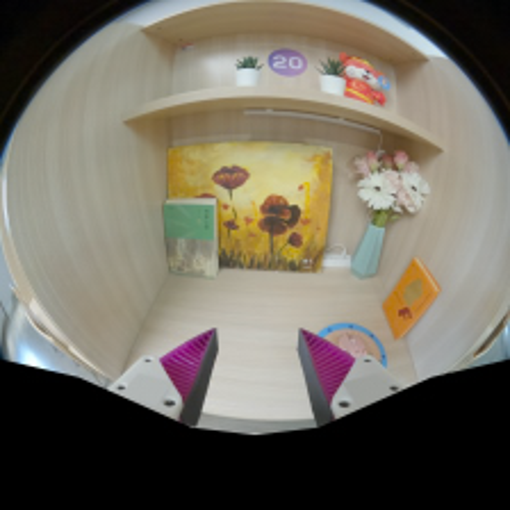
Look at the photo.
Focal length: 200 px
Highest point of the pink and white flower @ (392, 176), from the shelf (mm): 372
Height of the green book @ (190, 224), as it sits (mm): 234
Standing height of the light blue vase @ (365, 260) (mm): 190
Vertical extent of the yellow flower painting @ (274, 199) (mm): 381
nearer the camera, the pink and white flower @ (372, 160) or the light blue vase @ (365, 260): pink and white flower
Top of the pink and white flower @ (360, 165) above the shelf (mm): 381
